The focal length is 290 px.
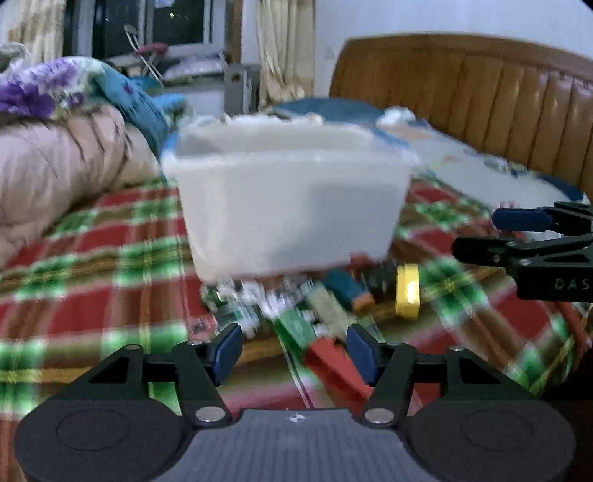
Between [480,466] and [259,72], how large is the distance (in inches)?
87.23

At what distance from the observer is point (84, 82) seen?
37.6cm

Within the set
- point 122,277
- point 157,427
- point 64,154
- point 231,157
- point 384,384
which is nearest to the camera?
point 157,427

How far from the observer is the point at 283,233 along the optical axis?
277 mm

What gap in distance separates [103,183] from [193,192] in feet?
1.358

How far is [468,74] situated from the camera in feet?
2.540

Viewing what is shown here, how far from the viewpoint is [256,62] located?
1.805 metres

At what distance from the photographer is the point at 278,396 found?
0.185m

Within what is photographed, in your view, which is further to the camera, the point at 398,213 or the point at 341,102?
the point at 341,102

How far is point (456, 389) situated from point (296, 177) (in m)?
0.211

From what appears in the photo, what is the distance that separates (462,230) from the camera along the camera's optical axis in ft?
1.377

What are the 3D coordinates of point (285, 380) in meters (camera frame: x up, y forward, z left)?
(-0.104, 0.197, 0.008)

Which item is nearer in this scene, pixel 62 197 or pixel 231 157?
pixel 231 157

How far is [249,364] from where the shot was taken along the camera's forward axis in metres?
0.206

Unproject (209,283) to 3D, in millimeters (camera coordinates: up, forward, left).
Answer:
(-43, 284, 90)

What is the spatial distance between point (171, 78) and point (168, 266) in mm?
2045

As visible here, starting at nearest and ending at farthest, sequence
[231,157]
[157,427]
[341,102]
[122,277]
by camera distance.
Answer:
[157,427] → [231,157] → [122,277] → [341,102]

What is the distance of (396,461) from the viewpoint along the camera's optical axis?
0.132 ft

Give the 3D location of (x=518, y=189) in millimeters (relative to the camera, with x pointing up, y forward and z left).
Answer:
(125, 483, -488)

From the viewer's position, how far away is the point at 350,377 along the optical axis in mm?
182

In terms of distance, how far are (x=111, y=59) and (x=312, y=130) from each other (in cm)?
256.7

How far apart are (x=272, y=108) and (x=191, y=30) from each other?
1538 millimetres
